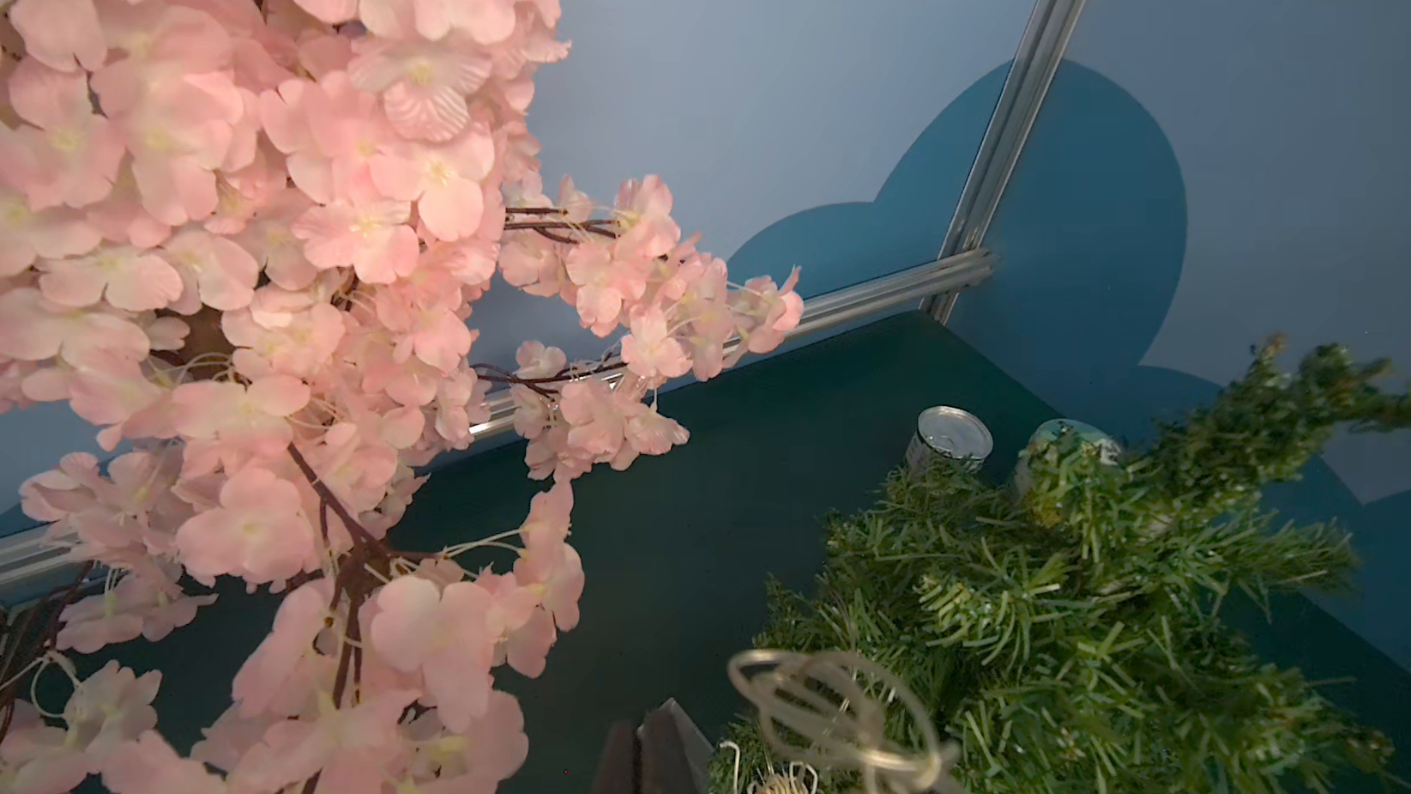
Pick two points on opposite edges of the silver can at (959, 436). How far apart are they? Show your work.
Actual span ≈ 8.4 cm
Edges: (911, 440), (991, 434)
Span in pixels = sqrt((991 - 911)^2 + (440 - 434)^2) = 80 px
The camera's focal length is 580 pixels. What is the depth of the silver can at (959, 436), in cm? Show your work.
Distance from the camera = focal length * actual span / span in pixels = 580 * 8.4 / 80 = 60.9 cm
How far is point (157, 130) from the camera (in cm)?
17.3
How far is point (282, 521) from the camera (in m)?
0.217
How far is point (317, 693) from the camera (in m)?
0.162
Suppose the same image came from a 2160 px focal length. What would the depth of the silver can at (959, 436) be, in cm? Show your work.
Distance from the camera = focal length * actual span / span in pixels = 2160 * 8.4 / 80 = 226.8 cm
